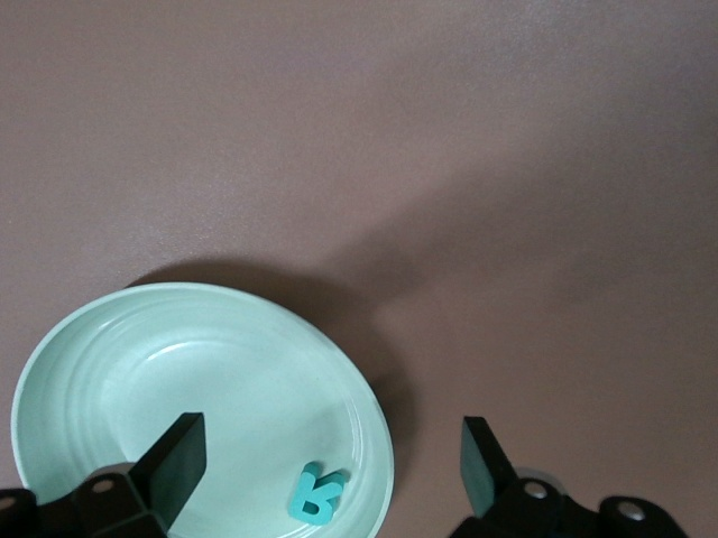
### As a diptych made by cutting this image in two, which panel omits the part of the mint plate near 67,369, left or right?
Right.

### Does dragging the mint plate near 67,369 rightward take it away from the middle of the image?
No.

